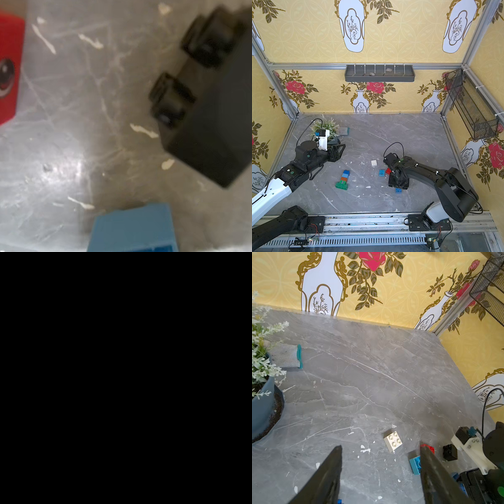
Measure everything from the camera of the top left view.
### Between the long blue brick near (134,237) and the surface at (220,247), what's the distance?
57mm

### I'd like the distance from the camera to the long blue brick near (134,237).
70mm

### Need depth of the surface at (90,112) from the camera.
80mm

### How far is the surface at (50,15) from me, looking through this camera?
71mm

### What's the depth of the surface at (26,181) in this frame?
91mm

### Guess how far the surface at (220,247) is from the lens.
98mm

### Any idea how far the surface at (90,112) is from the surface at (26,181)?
43mm

